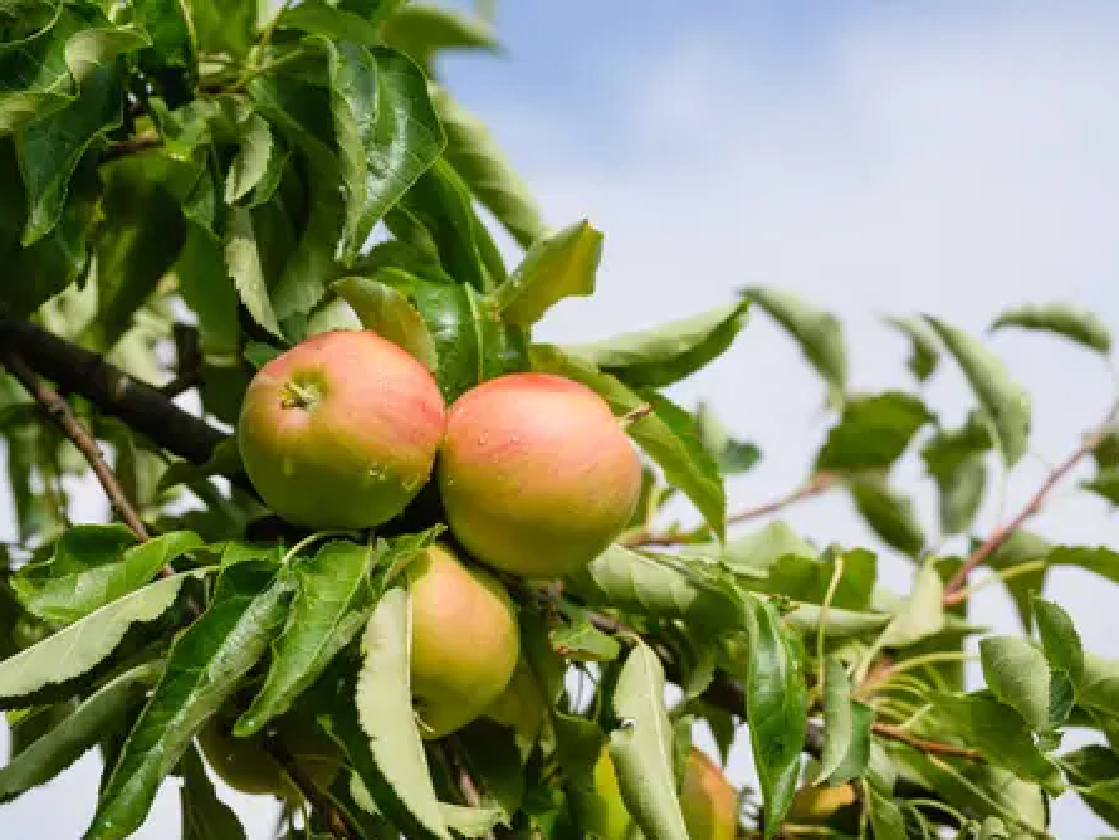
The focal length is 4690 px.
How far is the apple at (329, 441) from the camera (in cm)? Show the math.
Edge pixels: (237, 429), (444, 429)
Physical size ≈ 6.3 cm
Apparent size = 444 − 237 = 207 px
Depth = focal length × physical size / apparent size = 4690 × 6.3 / 207 = 142.7 cm
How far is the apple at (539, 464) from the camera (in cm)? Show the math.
Edge pixels: (539, 373), (539, 580)
Physical size ≈ 6.4 cm
Apparent size = 580 − 373 = 207 px
Depth = focal length × physical size / apparent size = 4690 × 6.4 / 207 = 145.0 cm
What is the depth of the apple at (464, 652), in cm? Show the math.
Edge pixels: (439, 542), (442, 737)
Physical size ≈ 5.9 cm
Apparent size = √((442 − 439)² + (737 − 542)²) = 195 px
Depth = focal length × physical size / apparent size = 4690 × 5.9 / 195 = 141.9 cm
